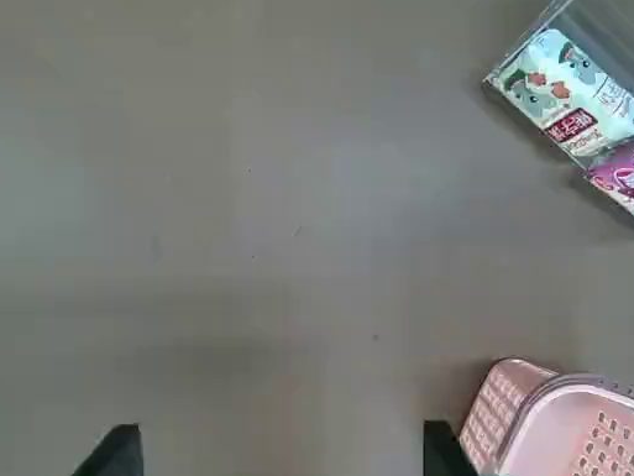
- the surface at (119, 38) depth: 62.7 cm
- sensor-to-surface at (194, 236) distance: 63.6 cm
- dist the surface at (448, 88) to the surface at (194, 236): 38.6 cm
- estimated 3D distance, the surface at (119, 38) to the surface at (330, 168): 32.2 cm
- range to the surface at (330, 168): 63.5 cm
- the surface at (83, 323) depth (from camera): 63.8 cm
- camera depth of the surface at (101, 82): 62.9 cm
